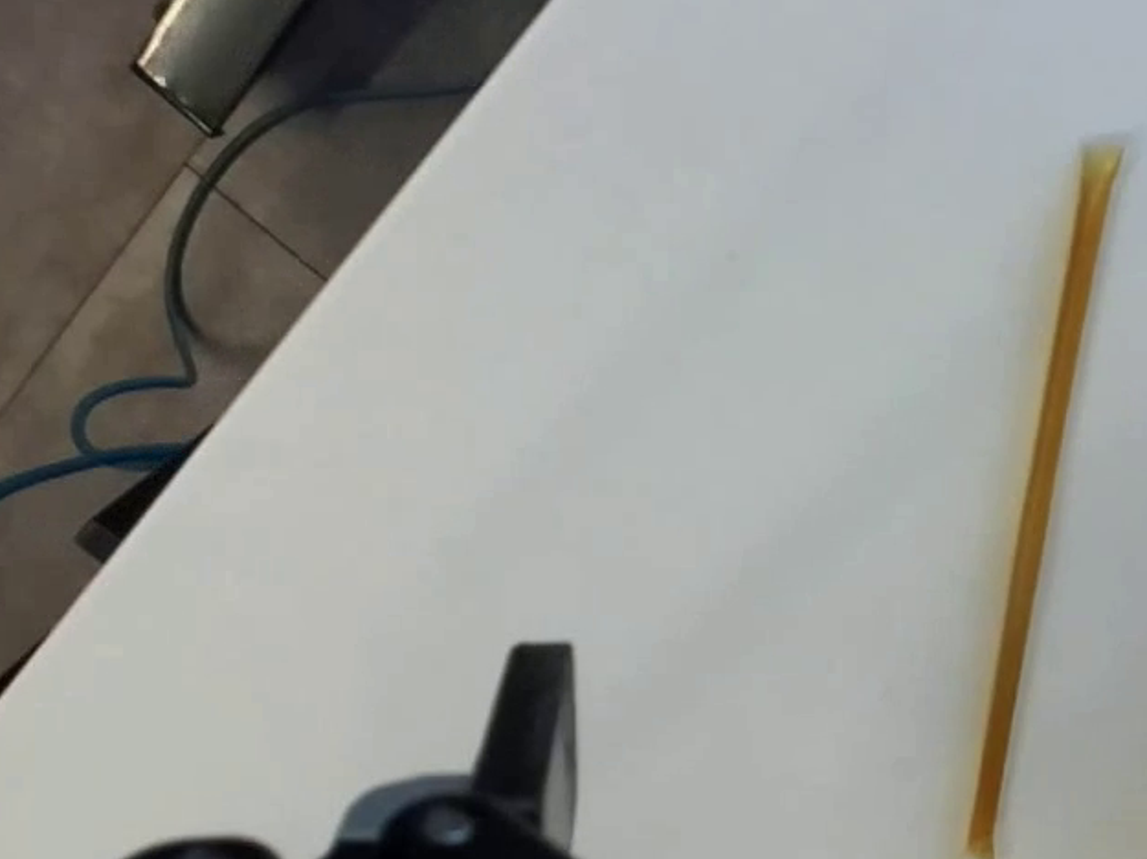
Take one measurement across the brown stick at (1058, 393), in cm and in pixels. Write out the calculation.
Actual span ~ 16.6 cm
Opposite edges: (974, 857), (1104, 142)
Apparent span = sqrt((1104 - 974)**2 + (857 - 142)**2) = 727 px
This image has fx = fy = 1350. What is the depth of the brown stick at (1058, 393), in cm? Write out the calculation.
Distance from the camera = focal length * actual span / apparent span = 1350 * 16.6 / 727 = 30.8 cm
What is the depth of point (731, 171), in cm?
27.1
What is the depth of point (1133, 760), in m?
0.31
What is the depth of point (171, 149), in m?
1.13
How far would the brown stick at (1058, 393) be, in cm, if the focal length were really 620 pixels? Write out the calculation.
Distance from the camera = focal length * actual span / apparent span = 620 * 16.6 / 727 = 14.2 cm
